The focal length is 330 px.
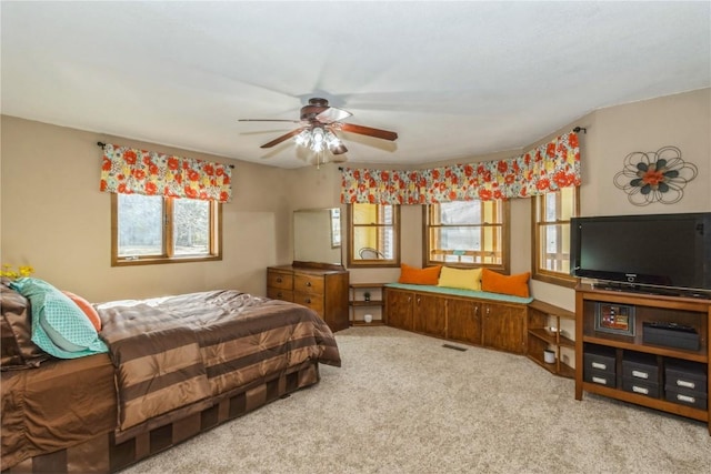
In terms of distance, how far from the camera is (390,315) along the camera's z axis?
479 centimetres

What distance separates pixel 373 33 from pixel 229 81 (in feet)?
3.75

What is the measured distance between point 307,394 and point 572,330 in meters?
2.63

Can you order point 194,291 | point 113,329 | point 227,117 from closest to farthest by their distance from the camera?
point 113,329 → point 227,117 → point 194,291

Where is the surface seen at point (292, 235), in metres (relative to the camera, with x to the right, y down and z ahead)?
(-1.02, -0.02, 5.37)

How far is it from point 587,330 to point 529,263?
149 centimetres

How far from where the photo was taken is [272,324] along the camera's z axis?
2.64 m

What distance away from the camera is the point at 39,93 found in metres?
2.57

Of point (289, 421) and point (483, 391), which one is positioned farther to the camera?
point (483, 391)

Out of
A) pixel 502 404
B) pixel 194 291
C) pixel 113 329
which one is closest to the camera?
pixel 113 329

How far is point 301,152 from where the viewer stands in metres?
4.41

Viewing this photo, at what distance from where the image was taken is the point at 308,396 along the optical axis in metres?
2.73

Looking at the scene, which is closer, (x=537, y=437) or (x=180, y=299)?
(x=537, y=437)

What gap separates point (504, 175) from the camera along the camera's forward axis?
13.8ft

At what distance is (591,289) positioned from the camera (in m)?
2.61

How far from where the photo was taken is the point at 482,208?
4598 mm

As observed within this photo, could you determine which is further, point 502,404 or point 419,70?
point 502,404

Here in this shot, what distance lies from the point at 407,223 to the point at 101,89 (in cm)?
382

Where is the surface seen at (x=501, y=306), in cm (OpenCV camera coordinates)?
(168, 81, 382)

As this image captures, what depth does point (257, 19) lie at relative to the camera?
1.69 meters

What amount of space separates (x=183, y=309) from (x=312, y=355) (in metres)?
1.18

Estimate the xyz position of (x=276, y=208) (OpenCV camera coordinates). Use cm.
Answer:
(-125, -46, 523)

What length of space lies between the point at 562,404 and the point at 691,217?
1.64m
